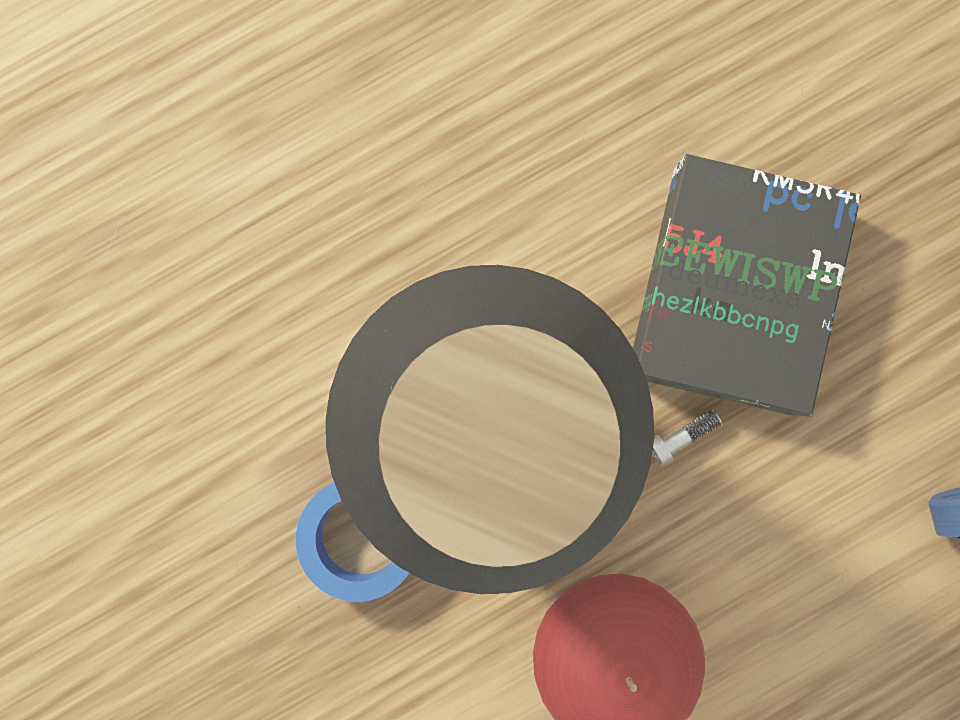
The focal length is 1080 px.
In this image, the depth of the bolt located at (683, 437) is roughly 0.42m.
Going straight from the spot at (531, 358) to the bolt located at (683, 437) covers 0.30m.
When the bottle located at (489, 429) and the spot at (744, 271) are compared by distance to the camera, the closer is the bottle located at (489, 429).
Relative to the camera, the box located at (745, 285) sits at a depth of 0.41m.
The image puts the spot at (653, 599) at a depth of 0.39m.
